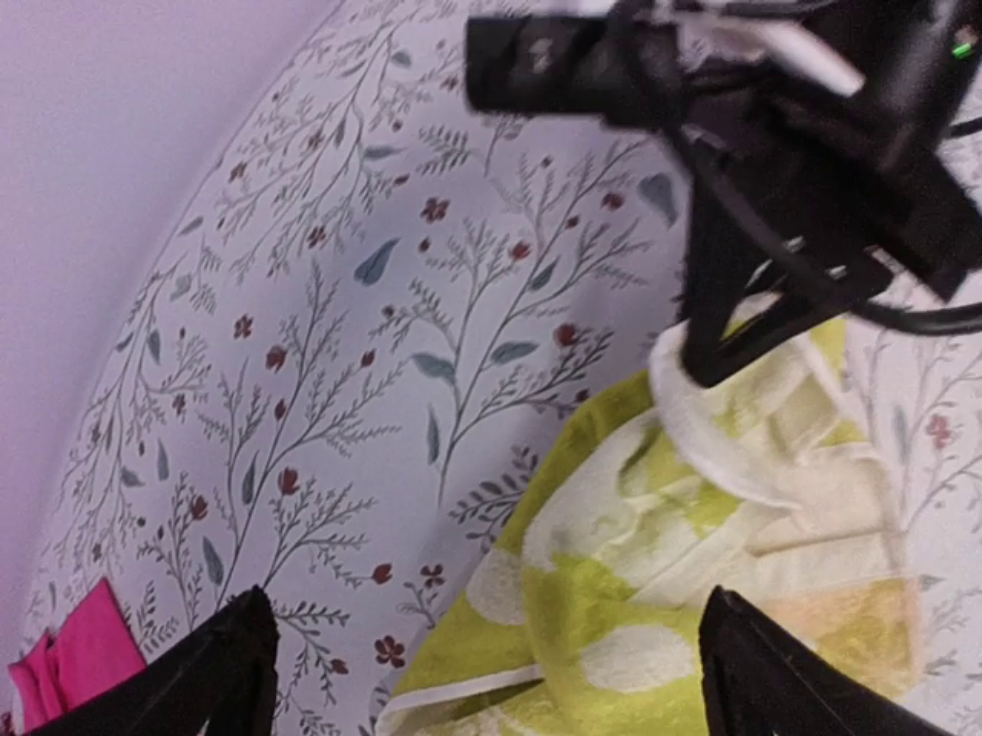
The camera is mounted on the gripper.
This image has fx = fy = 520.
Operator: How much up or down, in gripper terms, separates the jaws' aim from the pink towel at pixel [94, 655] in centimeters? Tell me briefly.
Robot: Target offset 22.5 cm down.
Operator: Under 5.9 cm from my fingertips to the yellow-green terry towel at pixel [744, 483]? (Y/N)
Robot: N
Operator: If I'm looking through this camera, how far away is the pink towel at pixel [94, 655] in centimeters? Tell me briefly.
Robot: Maybe 26.9 cm.
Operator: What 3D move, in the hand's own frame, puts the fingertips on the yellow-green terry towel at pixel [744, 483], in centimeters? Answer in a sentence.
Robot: Shift 9.3 cm to the right, 2.7 cm down and 7.4 cm forward.
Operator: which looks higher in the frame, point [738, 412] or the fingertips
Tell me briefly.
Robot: Point [738, 412] is higher in the frame.
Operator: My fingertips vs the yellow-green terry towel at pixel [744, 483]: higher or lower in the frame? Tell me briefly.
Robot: The fingertips are lower in the frame.
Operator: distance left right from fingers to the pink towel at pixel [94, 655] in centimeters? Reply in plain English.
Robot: Roughly 29.1 cm to the left for the pink towel at pixel [94, 655].
